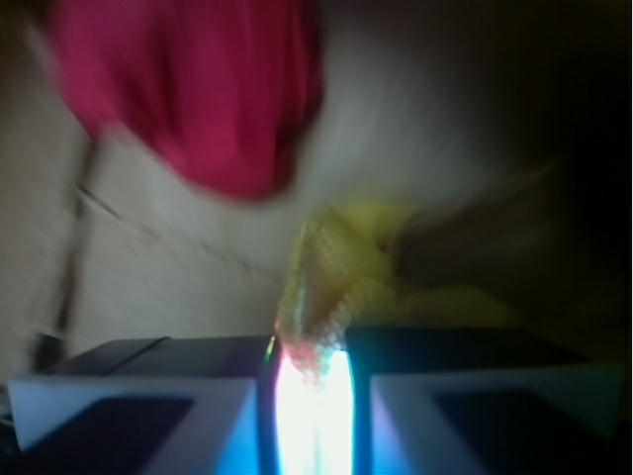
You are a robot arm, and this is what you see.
| point (199, 264) depth (from camera) (mm) | 104 |
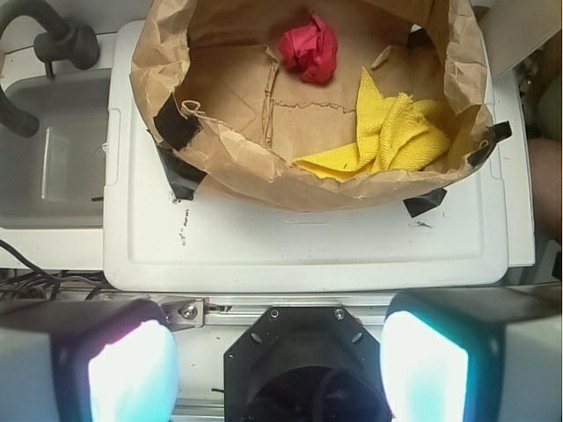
| point (115, 151) depth (from camera) (mm) | 291 |
